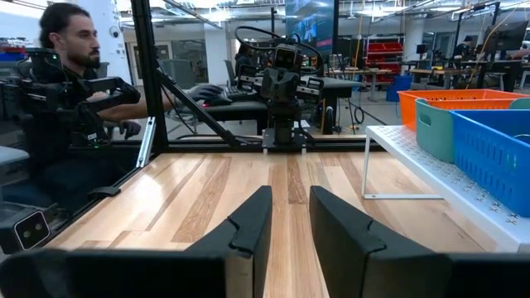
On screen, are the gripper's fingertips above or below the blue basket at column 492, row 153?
below
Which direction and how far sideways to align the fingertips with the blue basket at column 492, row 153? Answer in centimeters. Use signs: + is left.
-17.5
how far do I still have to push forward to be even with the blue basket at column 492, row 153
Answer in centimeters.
10.9
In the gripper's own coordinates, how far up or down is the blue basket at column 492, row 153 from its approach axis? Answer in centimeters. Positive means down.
2.3
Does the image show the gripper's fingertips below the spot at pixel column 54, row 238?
no
